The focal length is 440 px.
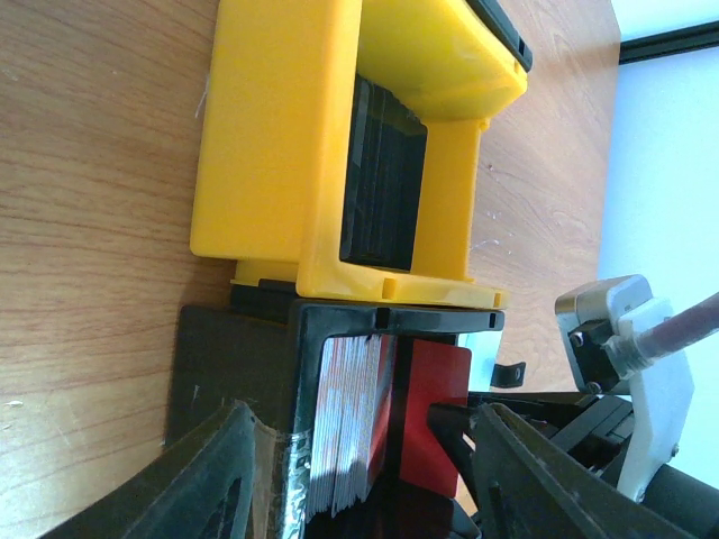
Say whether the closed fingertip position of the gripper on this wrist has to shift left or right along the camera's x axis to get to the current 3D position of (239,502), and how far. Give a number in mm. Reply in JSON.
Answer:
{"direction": "left", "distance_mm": 25}

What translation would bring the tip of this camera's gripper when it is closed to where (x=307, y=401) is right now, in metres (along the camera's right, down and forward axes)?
(-0.015, 0.001, 0.027)

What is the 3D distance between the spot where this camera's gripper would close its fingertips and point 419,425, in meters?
0.164

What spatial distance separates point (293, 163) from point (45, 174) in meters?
0.076

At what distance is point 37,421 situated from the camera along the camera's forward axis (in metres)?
0.135

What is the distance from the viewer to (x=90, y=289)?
144 millimetres

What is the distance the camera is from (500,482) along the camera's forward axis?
0.269 ft

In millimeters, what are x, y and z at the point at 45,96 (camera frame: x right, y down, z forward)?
(-93, -53, 131)

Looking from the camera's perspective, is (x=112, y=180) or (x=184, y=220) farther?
(x=184, y=220)

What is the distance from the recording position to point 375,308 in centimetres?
14.0

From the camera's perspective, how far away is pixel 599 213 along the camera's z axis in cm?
73.6

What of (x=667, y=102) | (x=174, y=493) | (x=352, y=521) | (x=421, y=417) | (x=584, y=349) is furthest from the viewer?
(x=667, y=102)

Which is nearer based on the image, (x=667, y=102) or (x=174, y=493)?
(x=174, y=493)

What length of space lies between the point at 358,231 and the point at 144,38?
122 millimetres

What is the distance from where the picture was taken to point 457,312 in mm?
182

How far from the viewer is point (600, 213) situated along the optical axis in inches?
29.28

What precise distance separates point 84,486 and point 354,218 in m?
0.154

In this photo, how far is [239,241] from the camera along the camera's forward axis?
0.146 meters

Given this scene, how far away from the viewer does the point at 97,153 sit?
14.3 centimetres

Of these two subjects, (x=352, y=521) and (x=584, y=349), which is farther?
(x=352, y=521)

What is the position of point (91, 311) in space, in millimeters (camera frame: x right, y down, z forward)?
(-88, 14, 145)

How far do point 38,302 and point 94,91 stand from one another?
6.9 cm

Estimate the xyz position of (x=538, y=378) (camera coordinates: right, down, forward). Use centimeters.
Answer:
(22.6, 13.4, 54.1)

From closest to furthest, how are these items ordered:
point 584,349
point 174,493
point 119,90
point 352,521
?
point 174,493, point 119,90, point 584,349, point 352,521

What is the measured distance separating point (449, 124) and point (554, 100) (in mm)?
322

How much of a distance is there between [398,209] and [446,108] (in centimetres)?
6.2

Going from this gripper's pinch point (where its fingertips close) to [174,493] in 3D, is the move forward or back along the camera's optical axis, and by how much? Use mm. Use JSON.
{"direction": "back", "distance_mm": 33}
